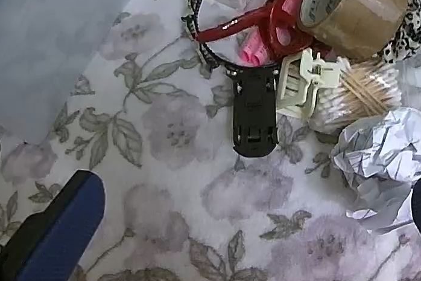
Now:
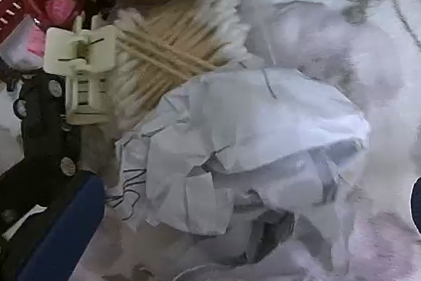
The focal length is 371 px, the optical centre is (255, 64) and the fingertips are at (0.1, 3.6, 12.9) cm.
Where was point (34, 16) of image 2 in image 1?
[266, 34]
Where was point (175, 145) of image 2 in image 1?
[392, 133]
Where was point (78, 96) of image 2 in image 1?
[306, 96]
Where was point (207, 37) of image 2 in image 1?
[383, 90]
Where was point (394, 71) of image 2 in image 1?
out of view
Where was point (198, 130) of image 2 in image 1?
[403, 129]
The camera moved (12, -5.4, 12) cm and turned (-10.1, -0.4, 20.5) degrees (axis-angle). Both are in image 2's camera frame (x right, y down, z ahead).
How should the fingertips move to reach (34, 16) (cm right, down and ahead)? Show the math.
Same point in image 1: (266, 34)
Lens distortion: too large to triangulate
Estimated depth ≈ 18.6 cm
Right of the camera ≈ -12.8 cm
Down from the camera ≈ -2.8 cm
From the fingertips = (right, down, depth) - fingertips = (-12.8, -2.8, 18.6) - (0.1, 3.6, 12.9) = (-12.9, -6.4, 5.7) cm
Between the fingers? no
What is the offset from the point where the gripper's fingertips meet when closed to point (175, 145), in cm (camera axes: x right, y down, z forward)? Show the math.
Same point in image 1: (392, 133)
Lens distortion: too large to triangulate
Estimated depth ≈ 11.0 cm
Right of the camera = (x - centre x) * depth / focal length = (175 - 255) * 11.0 / 371 = -2.4 cm
Down from the camera = (y - centre y) * depth / focal length = (145 - 64) * 11.0 / 371 = 2.4 cm
From the fingertips = (right, down, depth) - fingertips = (-2.4, 2.4, 11.0) - (0.1, 3.6, 12.9) = (-2.5, -1.2, -1.9) cm
Between the fingers? maybe
